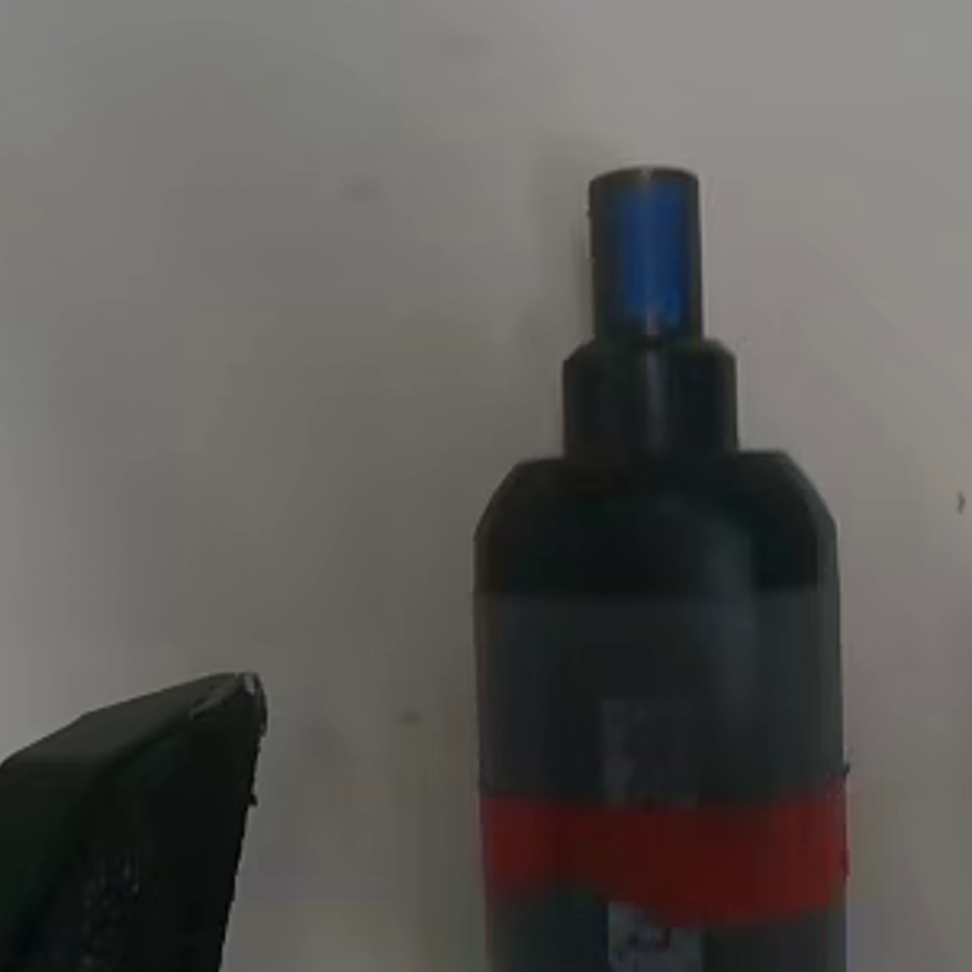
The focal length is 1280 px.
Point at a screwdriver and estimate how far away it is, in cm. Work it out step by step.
Pixel: (661, 790)
Opposite edges: (481, 775), (845, 761)
Size in pixels = √((845 - 481)² + (775 - 761)²) = 364 px
Real size ≈ 3.1 cm
Depth = focal length · real size / size in pixels = 1280 · 3.1 / 364 = 10.9 cm
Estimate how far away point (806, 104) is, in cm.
12.4
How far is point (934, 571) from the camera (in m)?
0.127
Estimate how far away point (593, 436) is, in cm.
11.1
